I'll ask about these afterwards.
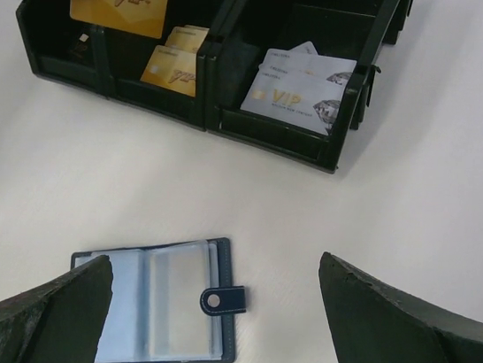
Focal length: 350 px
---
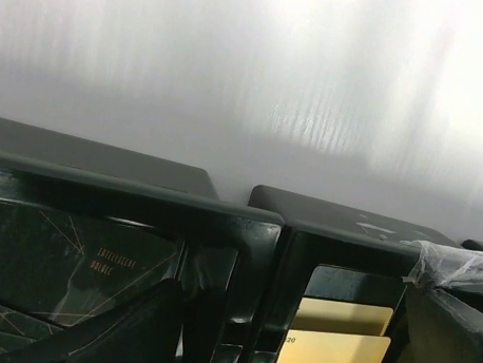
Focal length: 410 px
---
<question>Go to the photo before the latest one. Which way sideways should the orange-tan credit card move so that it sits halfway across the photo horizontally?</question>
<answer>right</answer>
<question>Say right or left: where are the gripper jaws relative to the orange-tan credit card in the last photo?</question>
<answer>left</answer>
